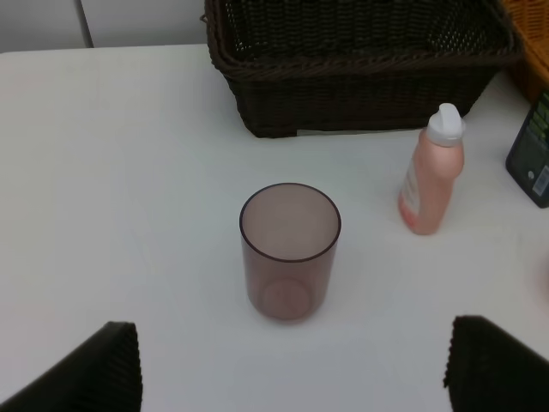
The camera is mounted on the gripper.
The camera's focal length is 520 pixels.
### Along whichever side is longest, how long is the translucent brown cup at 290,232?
10.5 cm

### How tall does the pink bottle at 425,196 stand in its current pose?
11.6 cm

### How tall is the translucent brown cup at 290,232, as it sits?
9.9 cm

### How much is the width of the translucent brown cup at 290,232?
6.4 cm

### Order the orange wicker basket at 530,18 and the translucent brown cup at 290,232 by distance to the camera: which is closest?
The translucent brown cup

